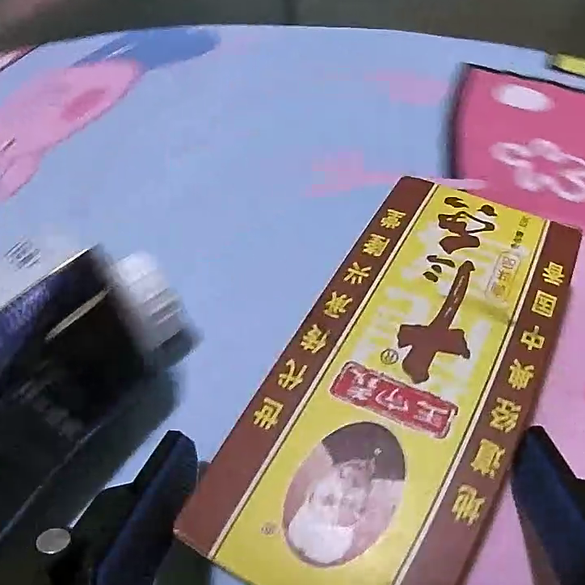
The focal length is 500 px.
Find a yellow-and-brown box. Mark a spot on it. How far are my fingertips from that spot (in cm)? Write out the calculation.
Where the fingertips would meet: at (358, 450), depth: about 12.9 cm
Yellow-and-brown box: at (383, 406), depth: about 11.0 cm
Ahead = object depth - fingertip depth = 11.0 - 12.9 = -1.9 cm
Right of the fingertips: about 0.5 cm
Down from the fingertips: about -1.6 cm
Total distance = sqrt(ahead^2 + right^2 + down^2) = sqrt((-1.9)^2 + 0.5^2 + (-1.6)^2) = 2.5 cm
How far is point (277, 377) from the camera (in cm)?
11.5
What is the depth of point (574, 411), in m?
0.13
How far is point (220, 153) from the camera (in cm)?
20.7
